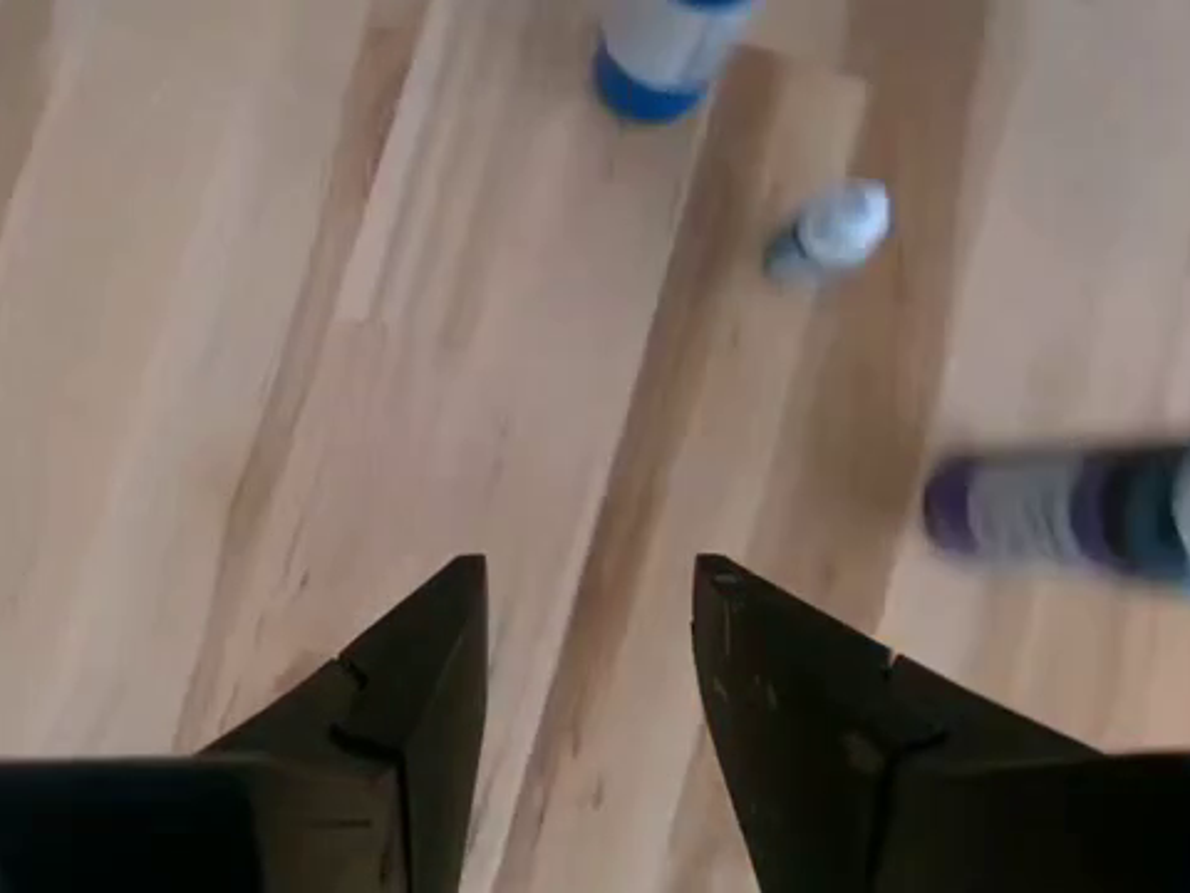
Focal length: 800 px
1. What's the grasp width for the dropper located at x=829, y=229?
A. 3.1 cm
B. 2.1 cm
B
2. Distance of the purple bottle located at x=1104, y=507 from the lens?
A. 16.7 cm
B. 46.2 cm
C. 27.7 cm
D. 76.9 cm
A
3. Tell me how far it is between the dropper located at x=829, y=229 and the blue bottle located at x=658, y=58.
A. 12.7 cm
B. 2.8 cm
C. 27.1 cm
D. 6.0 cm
D
